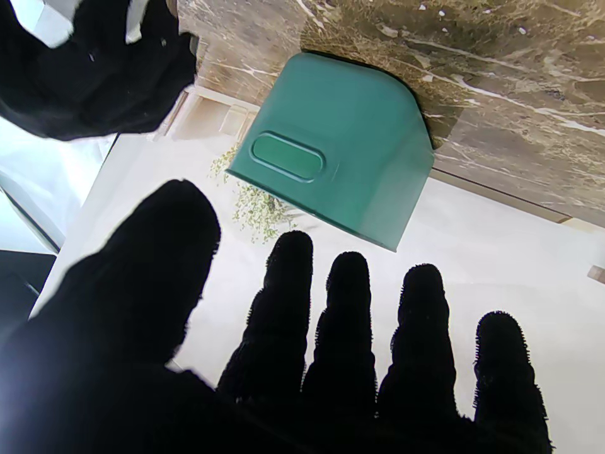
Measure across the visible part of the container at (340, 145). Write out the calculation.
True size ≈ 14.5 cm
Opposite edges: (310, 213), (381, 70)
Apparent size = √((381 - 310)² + (213 - 70)²) = 160 px
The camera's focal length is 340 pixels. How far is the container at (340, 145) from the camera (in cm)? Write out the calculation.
Distance = focal length · true size / apparent size = 340 · 14.5 / 160 = 30.8 cm
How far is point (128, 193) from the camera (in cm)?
103.8
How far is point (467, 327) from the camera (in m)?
0.56
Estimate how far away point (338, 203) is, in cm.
30.5
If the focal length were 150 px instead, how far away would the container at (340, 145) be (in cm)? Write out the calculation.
Distance = focal length · true size / apparent size = 150 · 14.5 / 160 = 13.6 cm
